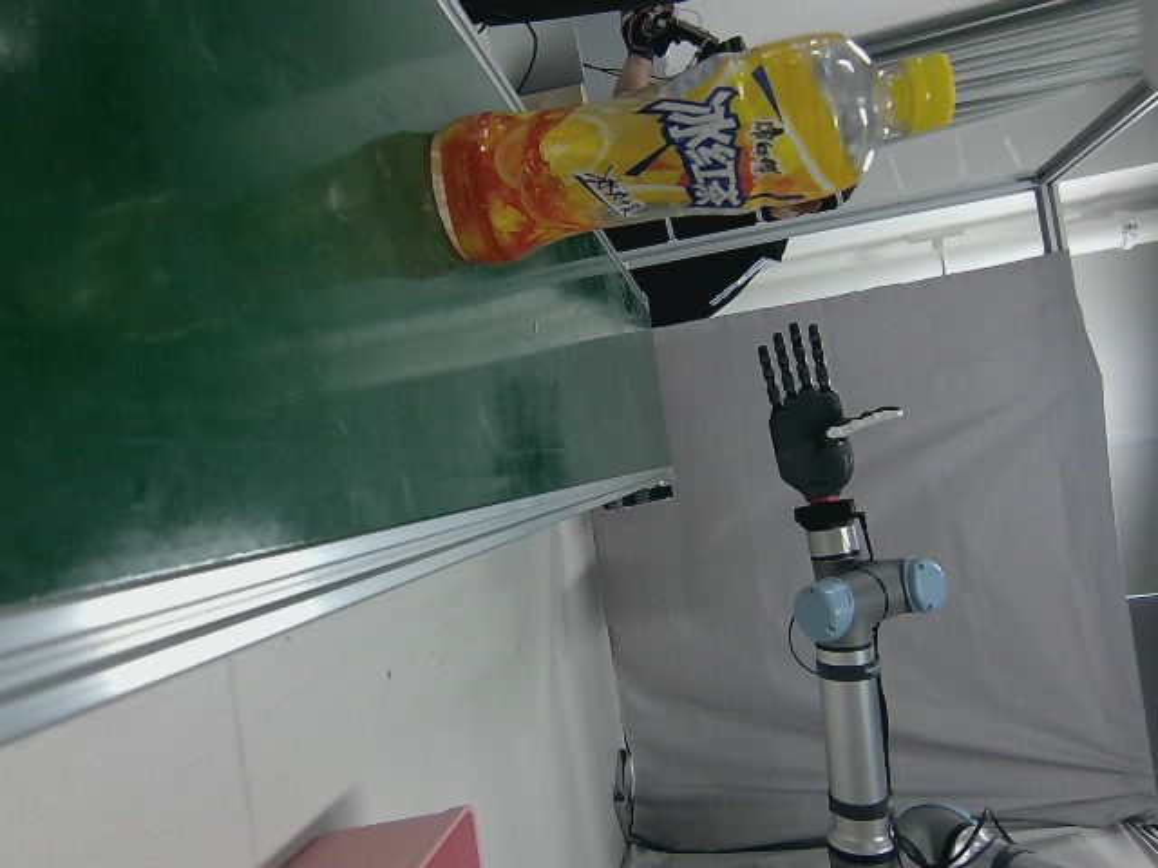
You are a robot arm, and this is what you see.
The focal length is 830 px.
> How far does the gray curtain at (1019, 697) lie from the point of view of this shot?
1.483 m.
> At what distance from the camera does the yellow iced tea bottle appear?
0.325 m.
